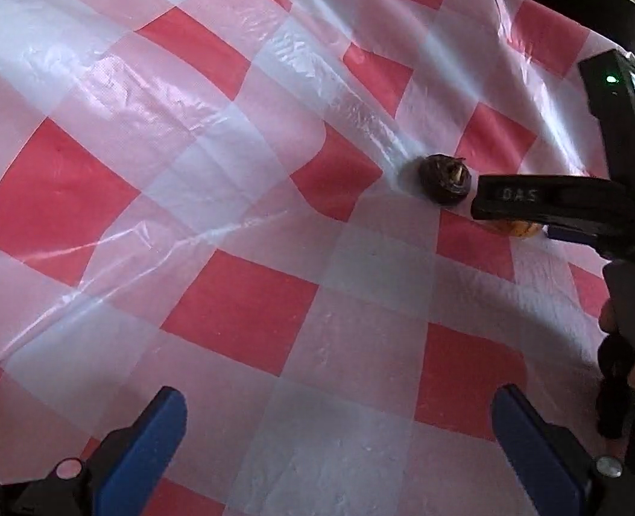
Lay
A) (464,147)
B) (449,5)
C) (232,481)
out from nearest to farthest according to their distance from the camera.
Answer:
(232,481)
(449,5)
(464,147)

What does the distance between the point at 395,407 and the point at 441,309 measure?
0.064 m

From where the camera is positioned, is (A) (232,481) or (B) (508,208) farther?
(B) (508,208)

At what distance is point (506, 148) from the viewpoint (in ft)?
0.874

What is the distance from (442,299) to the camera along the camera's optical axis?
0.610ft

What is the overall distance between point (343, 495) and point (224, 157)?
0.148m

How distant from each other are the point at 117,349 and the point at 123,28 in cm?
13.3

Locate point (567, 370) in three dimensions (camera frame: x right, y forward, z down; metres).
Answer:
(0.136, 0.162, 0.060)

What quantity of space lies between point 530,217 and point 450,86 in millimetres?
151

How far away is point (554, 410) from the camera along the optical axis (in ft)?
0.468

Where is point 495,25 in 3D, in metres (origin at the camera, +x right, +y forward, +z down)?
(0.128, 0.213, -0.177)

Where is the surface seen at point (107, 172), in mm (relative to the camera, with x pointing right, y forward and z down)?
(-83, 127, -35)

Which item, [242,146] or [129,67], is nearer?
[129,67]

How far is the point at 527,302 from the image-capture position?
0.196m

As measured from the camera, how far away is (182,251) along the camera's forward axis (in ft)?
0.577

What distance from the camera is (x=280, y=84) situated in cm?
19.0

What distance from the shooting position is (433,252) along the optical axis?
21.4 cm

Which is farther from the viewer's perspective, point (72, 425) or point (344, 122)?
point (344, 122)

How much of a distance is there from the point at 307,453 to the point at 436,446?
0.168ft

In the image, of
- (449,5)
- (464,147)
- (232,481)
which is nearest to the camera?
(232,481)

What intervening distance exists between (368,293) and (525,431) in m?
0.110

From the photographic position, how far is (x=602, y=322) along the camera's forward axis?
0.147 meters

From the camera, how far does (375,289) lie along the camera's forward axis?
18.4 cm
